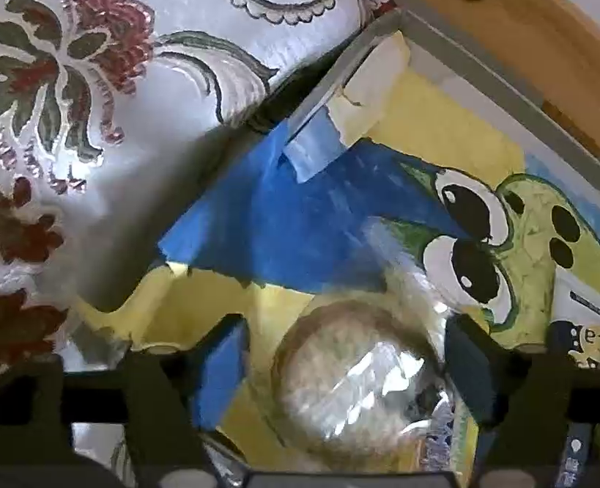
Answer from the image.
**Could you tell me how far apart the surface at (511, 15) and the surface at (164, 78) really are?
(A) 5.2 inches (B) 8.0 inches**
B

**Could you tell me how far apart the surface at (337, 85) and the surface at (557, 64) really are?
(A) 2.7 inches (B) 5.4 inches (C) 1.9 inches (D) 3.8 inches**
B

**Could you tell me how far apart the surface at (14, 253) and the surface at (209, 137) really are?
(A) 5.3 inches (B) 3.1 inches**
B

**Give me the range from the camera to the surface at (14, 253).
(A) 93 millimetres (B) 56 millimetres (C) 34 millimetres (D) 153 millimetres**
D

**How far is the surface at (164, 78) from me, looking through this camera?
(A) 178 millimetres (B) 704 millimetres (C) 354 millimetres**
A

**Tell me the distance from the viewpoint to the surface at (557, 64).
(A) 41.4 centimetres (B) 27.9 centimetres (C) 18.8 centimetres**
B

